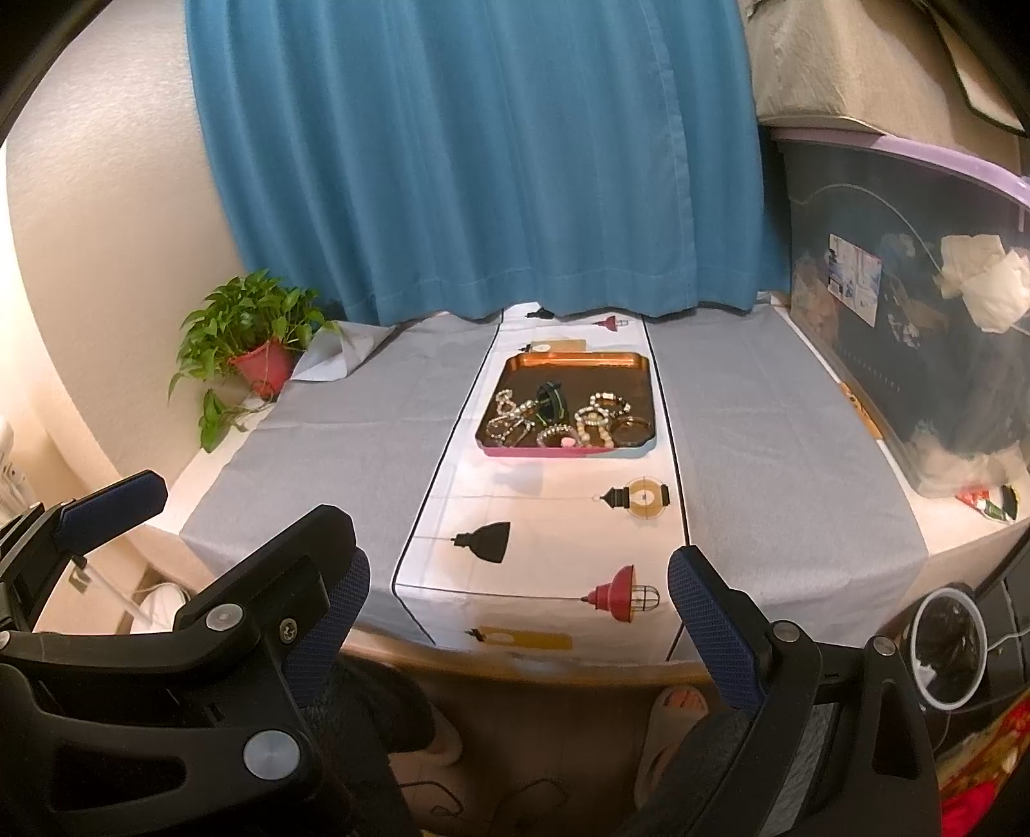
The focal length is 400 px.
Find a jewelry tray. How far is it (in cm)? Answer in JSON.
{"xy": [584, 373], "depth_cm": 67.4}
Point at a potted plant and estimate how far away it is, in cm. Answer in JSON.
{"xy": [255, 324], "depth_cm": 72.1}
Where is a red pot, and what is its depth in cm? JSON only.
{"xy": [266, 367], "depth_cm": 76.1}
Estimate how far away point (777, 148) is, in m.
0.52
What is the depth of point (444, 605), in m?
0.41
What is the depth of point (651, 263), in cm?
68.4
